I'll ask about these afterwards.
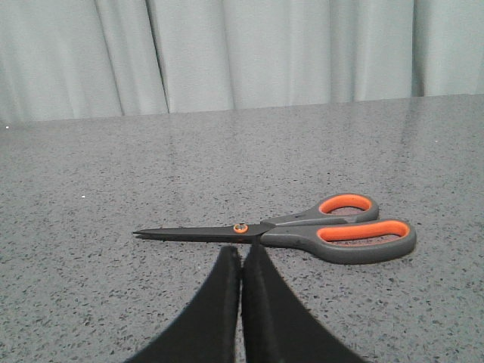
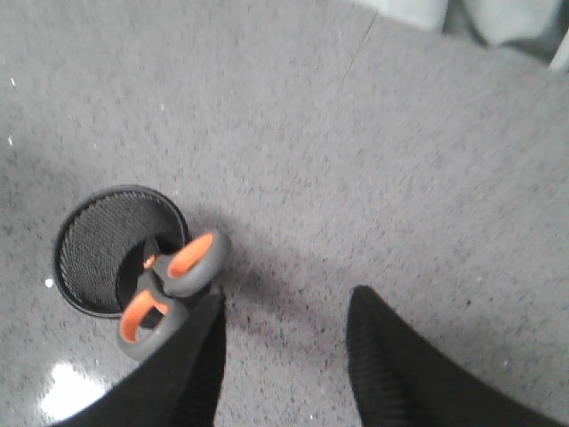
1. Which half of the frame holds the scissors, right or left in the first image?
right
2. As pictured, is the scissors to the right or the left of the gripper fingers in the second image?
left
